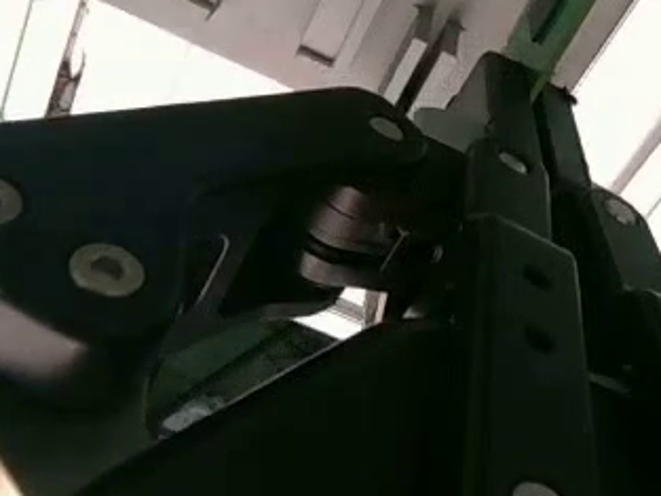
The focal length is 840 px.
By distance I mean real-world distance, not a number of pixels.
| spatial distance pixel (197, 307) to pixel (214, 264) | 5mm |
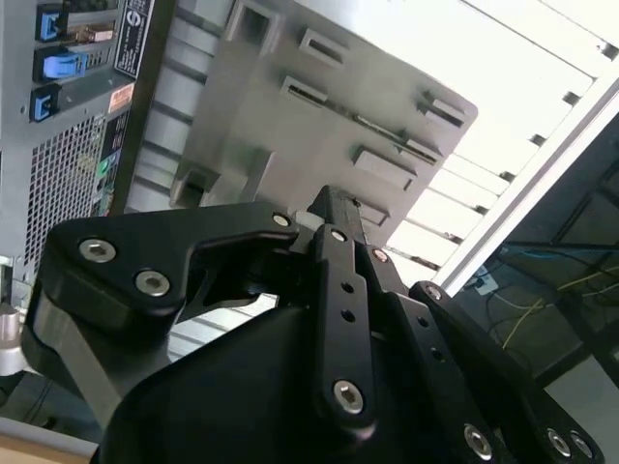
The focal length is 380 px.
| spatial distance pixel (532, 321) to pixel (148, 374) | 1774mm |
